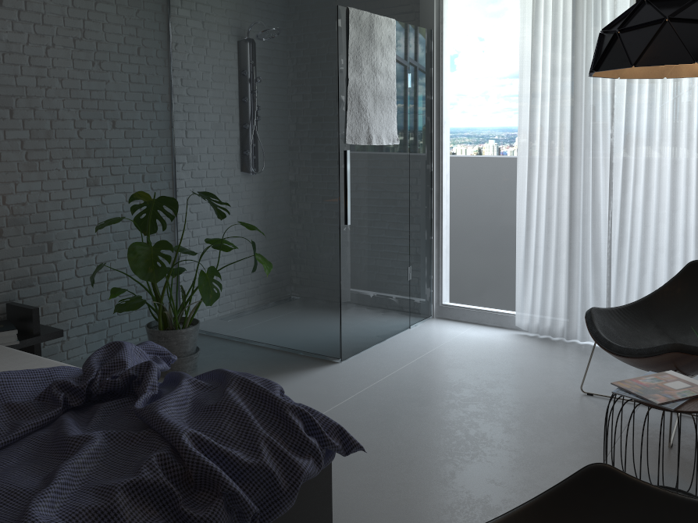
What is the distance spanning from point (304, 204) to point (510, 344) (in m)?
1.61

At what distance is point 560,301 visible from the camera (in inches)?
179

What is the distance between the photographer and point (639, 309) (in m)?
3.64

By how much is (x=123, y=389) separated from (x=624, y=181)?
3.18m

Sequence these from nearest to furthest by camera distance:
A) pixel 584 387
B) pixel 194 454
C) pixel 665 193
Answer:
1. pixel 194 454
2. pixel 584 387
3. pixel 665 193

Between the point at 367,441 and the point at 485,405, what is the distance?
712mm

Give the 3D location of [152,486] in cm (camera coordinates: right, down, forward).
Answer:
(-46, 52, 167)

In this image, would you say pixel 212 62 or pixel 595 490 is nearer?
pixel 595 490

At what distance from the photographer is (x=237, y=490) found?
1.74 metres

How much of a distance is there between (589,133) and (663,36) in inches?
89.7

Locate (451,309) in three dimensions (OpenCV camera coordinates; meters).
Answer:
(0.75, 0.35, 5.08)

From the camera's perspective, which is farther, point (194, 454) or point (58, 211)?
point (58, 211)

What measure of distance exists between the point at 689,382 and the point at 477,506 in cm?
90

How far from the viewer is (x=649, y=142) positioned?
4023 mm

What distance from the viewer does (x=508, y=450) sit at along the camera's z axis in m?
3.04

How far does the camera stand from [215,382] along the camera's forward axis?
7.31ft

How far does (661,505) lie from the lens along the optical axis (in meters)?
1.80

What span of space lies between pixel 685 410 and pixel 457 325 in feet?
8.73

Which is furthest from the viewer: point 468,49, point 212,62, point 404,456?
point 468,49

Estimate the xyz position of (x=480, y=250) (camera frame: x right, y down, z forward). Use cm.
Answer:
(95, -8, 494)

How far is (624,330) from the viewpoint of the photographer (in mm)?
3545

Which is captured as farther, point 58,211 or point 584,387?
point 58,211

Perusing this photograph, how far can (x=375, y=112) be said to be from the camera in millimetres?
4251
